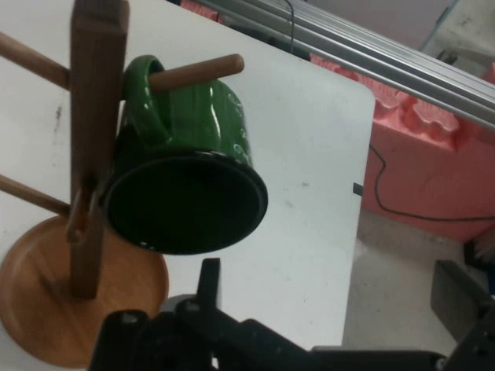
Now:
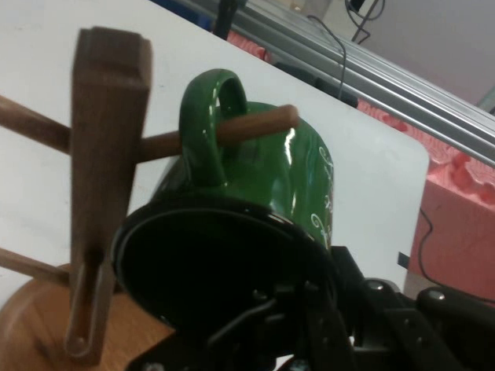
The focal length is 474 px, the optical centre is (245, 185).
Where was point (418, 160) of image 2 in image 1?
[364, 102]
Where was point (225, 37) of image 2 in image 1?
[179, 3]
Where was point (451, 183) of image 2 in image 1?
[402, 125]
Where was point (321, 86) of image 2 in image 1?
[274, 43]
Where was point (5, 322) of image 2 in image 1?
[13, 266]
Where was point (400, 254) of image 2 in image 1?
[354, 184]
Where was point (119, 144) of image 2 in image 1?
[106, 78]
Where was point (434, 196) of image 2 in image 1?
[388, 139]
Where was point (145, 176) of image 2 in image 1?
hidden
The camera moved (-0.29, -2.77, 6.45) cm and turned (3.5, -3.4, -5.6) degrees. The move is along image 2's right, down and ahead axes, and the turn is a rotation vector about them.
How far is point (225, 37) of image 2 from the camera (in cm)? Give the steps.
In image 1: (179, 3)
Lens distortion: small
With the camera's turn undone = (179, 3) rotated by (-3.5, 3.4, 5.6) degrees = (225, 32)
Disparity in y = 32 - 37 = -5 px, too small to triangulate
Estimated depth ≈ 78.3 cm
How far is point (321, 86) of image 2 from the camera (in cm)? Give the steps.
In image 1: (274, 43)
Lens distortion: small
With the camera's turn undone = (274, 43) rotated by (-3.5, 3.4, 5.6) degrees = (314, 78)
Disparity in y = 78 - 86 = -8 px, too small to triangulate
Estimated depth ≈ 92.3 cm
